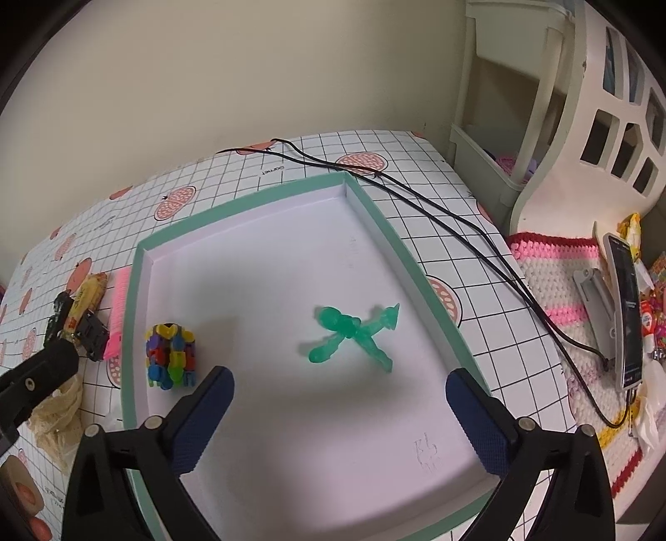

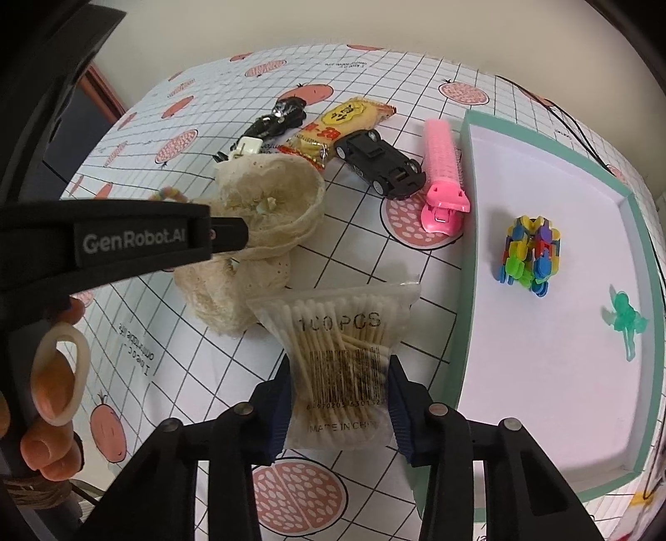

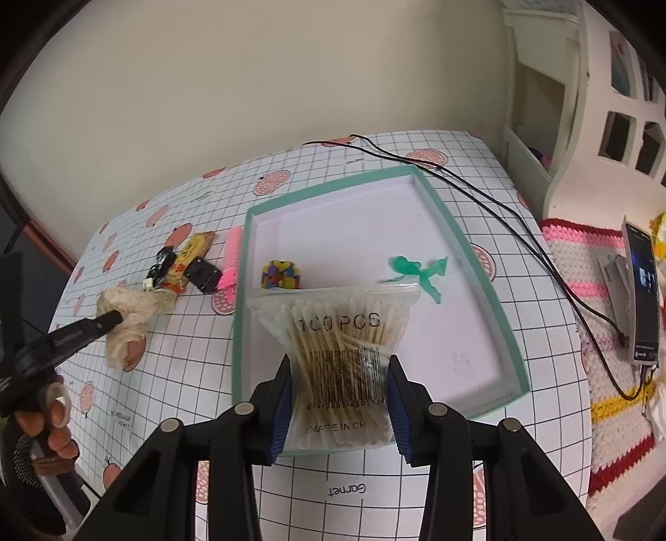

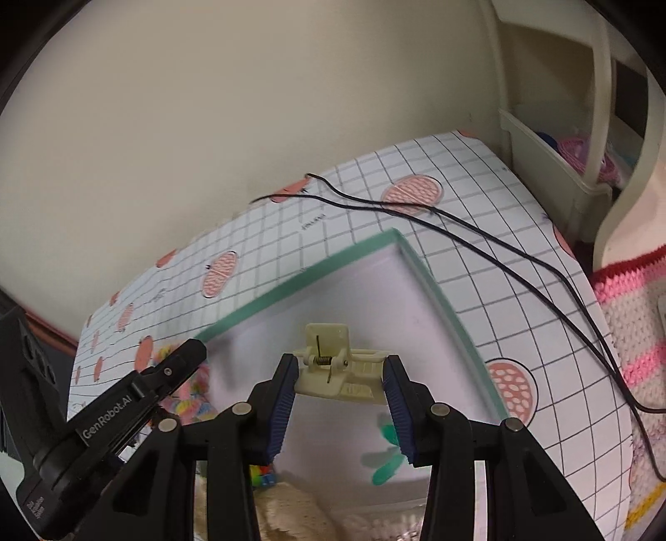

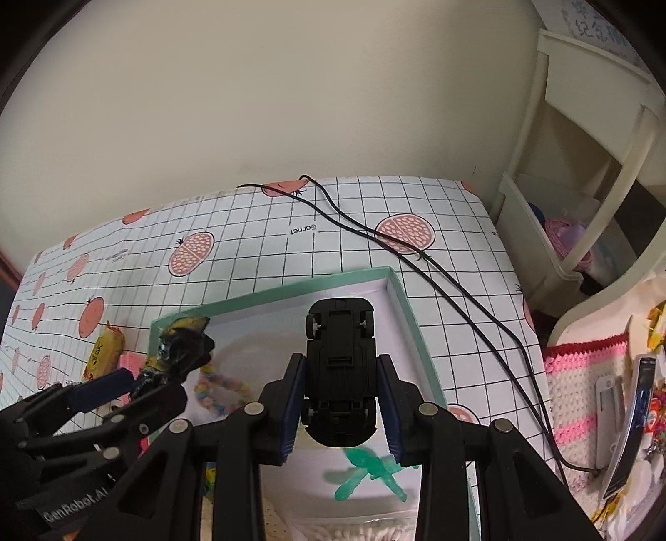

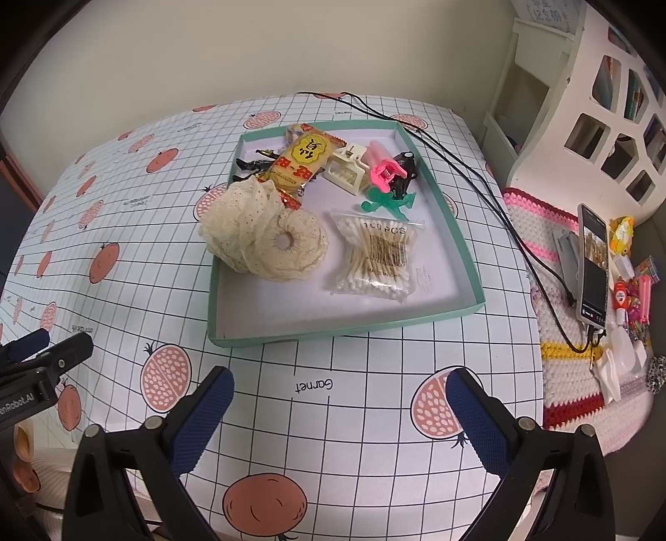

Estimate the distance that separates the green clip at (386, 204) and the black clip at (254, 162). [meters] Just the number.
0.164
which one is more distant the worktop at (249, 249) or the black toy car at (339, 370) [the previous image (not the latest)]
worktop
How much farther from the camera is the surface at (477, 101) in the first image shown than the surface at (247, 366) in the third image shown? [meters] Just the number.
0.097
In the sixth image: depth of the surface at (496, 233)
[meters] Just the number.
0.262
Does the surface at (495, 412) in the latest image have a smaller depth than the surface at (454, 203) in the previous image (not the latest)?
yes
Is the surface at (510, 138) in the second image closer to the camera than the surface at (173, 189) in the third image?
yes
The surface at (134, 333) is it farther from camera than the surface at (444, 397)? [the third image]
yes
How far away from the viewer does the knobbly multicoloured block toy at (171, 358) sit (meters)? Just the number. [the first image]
0.138
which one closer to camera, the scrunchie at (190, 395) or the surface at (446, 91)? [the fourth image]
scrunchie at (190, 395)
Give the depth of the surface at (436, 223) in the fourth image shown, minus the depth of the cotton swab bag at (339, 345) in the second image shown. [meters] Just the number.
0.107
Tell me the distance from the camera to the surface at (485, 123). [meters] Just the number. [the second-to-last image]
0.276
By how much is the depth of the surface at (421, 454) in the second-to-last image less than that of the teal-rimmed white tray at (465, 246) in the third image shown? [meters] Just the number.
0.155
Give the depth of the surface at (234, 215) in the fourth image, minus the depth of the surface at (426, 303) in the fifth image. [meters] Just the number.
0.145
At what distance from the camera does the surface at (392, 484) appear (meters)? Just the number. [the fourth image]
0.134
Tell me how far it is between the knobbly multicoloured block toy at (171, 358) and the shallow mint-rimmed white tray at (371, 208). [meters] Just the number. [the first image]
0.193
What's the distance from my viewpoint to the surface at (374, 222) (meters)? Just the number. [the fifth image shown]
0.284
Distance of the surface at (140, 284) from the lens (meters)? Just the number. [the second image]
0.186
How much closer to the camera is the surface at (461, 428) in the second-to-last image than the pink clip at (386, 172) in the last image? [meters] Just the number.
0.163
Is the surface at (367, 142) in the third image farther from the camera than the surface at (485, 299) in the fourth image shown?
yes
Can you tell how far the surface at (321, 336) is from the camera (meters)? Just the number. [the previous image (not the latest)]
0.123
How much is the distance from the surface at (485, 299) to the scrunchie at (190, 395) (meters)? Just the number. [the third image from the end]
0.277
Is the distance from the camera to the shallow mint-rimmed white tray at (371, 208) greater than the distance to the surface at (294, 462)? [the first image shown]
yes
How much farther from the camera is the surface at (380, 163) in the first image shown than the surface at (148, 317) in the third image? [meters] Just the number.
0.048
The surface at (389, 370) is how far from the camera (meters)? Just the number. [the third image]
0.106
